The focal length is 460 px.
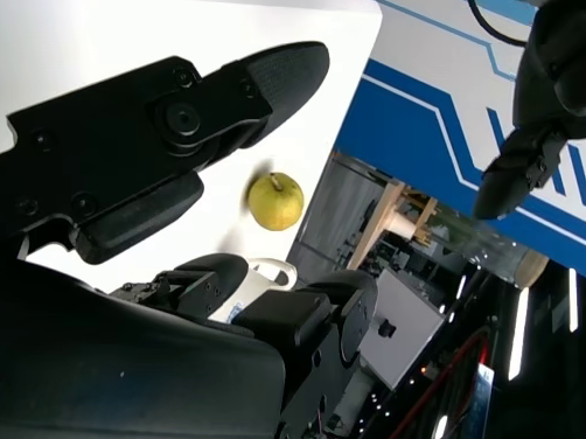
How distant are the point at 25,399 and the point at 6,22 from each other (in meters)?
0.166

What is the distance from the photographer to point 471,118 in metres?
0.968

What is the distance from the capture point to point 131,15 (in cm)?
21.5

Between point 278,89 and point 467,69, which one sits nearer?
point 278,89

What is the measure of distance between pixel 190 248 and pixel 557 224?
31.00 inches

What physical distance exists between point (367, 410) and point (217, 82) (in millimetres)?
4410

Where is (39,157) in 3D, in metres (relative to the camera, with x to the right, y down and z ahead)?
(-0.040, -0.010, 0.071)

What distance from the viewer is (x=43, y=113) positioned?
0.240ft

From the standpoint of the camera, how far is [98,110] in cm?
7.8

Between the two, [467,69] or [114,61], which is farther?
[467,69]

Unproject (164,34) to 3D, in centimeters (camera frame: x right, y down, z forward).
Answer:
(-6.8, -9.7, 24.0)

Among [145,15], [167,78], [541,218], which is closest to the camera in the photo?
[167,78]

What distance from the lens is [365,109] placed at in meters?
1.067

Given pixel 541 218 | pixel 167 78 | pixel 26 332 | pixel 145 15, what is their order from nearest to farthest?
pixel 26 332, pixel 167 78, pixel 145 15, pixel 541 218

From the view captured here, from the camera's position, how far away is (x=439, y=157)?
1037 millimetres

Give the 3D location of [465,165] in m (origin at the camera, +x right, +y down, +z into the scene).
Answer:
(0.380, -0.120, 1.017)

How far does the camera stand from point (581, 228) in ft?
2.962

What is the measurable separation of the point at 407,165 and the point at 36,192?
3.493 feet

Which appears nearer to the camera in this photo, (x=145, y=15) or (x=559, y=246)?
(x=145, y=15)

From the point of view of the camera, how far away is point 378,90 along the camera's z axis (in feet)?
3.393

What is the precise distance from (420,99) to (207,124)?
992mm

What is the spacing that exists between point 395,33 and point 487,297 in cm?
359.6

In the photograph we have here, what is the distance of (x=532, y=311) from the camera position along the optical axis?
3781 millimetres
